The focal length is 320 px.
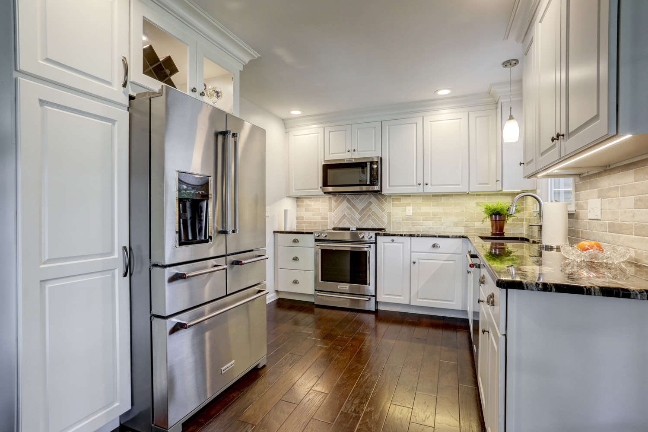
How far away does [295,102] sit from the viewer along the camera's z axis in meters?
3.71

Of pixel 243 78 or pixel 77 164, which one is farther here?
pixel 243 78

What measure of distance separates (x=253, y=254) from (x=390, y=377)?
124 cm

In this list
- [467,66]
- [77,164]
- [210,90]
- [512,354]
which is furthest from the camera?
[467,66]

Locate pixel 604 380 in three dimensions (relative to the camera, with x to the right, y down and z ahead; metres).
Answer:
(0.90, 0.53, 1.04)

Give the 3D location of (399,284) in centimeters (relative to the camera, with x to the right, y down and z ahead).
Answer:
(84, 76, 356)

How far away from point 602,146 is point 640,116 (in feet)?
0.71

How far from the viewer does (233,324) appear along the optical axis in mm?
2016

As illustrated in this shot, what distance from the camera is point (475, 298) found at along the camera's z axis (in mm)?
2186

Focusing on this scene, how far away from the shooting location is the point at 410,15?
208 centimetres

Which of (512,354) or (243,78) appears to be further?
(243,78)

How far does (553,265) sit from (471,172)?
2.35m

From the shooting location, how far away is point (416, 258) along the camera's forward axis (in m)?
3.49

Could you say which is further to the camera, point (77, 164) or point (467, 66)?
point (467, 66)

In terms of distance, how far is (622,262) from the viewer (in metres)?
1.31

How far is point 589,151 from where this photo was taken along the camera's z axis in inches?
47.9

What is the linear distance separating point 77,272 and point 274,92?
259 cm

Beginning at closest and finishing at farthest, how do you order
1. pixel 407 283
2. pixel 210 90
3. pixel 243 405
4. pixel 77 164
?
pixel 77 164
pixel 243 405
pixel 210 90
pixel 407 283

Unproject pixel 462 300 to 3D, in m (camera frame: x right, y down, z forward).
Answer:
(1.42, 0.87, 3.30)

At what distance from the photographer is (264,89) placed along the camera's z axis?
332cm

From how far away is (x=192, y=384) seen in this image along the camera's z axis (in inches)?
67.2

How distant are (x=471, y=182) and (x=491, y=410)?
269cm

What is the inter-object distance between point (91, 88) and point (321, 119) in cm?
304
